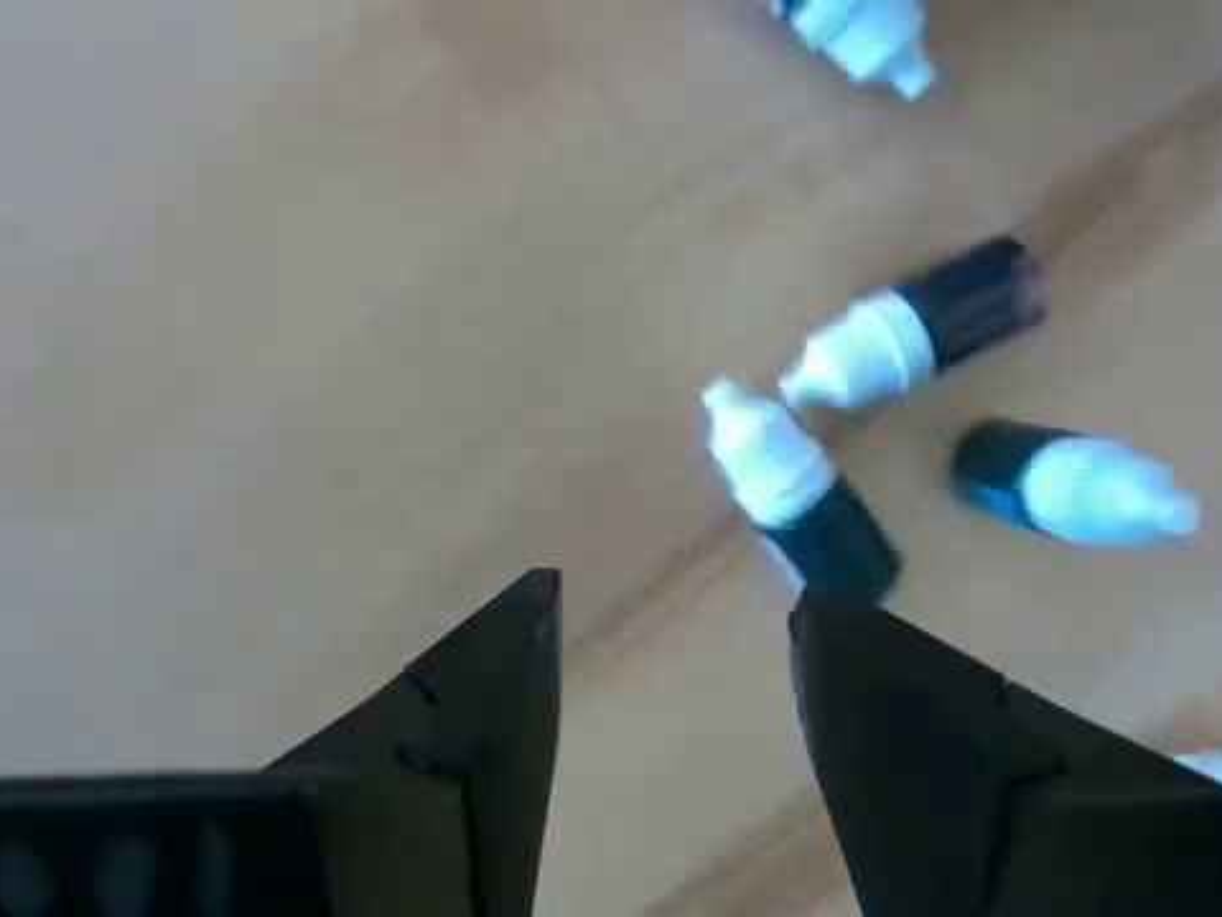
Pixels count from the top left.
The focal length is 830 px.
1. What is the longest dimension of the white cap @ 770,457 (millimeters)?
Roughly 25 mm.
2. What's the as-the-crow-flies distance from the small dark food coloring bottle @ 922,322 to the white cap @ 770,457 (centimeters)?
Looks like 3.2 cm.
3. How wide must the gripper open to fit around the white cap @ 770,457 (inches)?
About 0.6 in across.
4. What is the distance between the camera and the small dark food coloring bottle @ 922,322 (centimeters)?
Roughly 13.0 cm from the viewpoint.
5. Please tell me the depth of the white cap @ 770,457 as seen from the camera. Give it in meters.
0.133 m from the camera.
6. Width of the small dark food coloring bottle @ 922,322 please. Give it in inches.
Something like 0.6 in.
